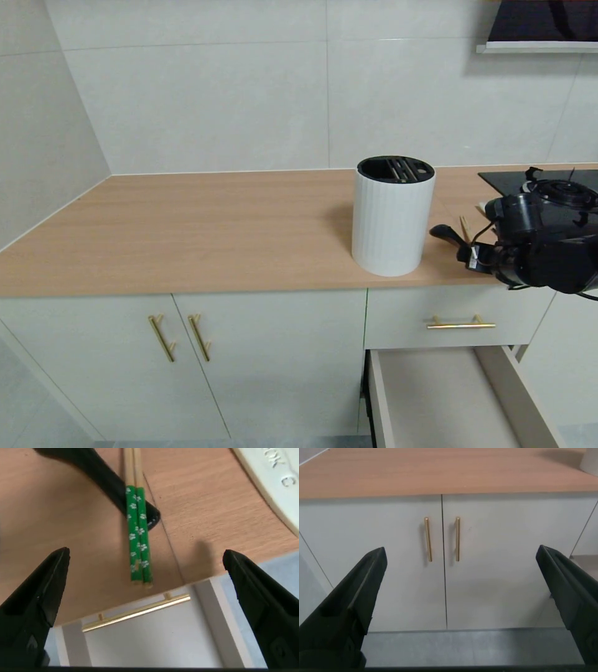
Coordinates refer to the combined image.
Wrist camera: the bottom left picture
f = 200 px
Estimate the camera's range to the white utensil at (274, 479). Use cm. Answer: Around 16.9cm.
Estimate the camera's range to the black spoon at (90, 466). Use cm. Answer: Around 17.4cm.
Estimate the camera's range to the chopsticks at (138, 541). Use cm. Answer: Around 15.6cm.
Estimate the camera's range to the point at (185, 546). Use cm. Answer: Around 16.9cm.
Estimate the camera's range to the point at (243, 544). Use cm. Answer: Around 16.7cm.
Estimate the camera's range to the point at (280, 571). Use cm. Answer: Around 95.4cm.
